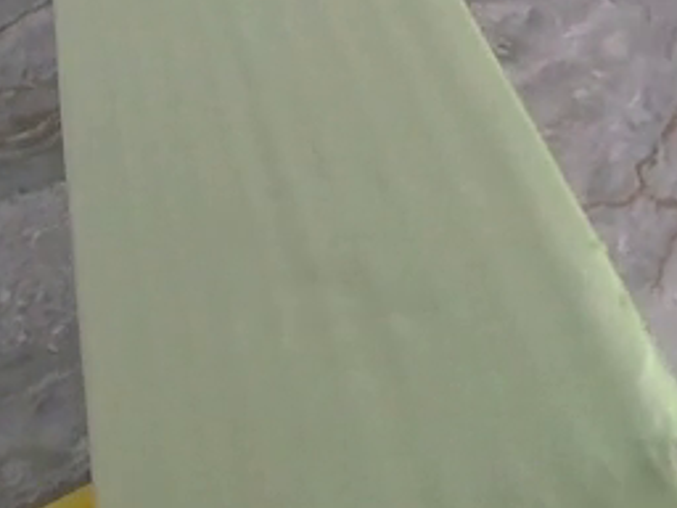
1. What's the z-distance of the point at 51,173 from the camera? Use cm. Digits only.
28.6
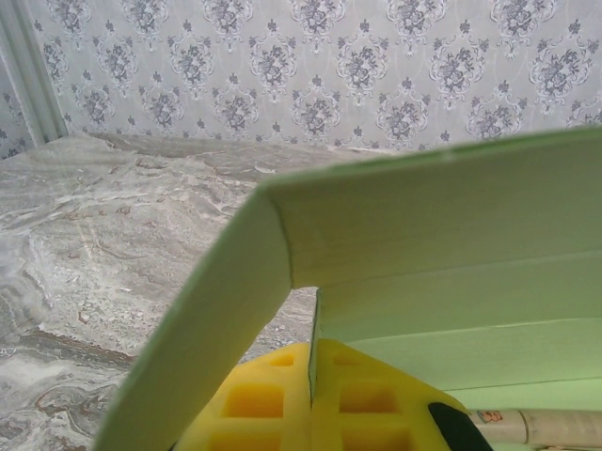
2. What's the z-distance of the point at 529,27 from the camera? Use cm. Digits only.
41.5
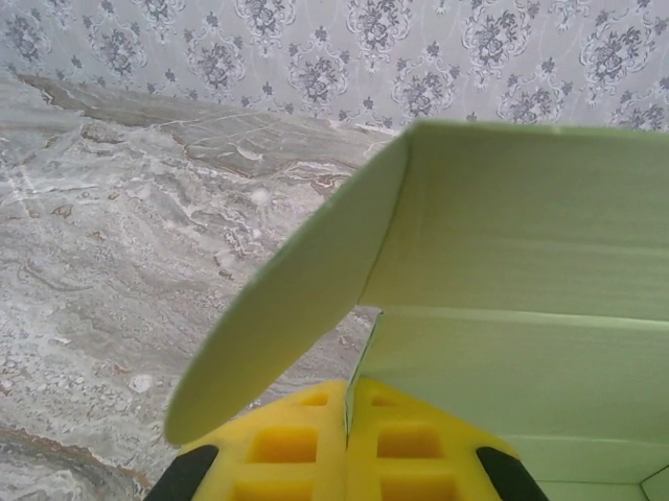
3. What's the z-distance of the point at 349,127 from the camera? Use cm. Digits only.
44.1
